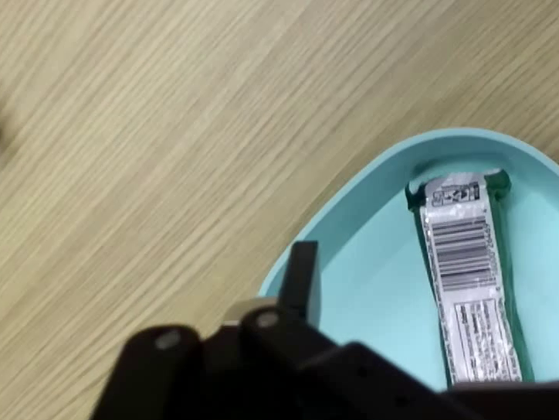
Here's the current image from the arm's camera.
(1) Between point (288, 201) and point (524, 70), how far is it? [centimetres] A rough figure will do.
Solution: 14 cm
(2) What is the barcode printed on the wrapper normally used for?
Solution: scanning the product at checkout
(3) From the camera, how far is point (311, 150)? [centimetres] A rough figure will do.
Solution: 30 cm
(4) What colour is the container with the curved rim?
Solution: light blue-green
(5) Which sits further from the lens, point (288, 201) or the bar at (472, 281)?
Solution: point (288, 201)
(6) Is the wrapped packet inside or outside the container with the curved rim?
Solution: inside
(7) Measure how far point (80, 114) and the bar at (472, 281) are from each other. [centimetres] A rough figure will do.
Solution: 24 cm
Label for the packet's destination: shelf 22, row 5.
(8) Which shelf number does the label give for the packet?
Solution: shelf 22
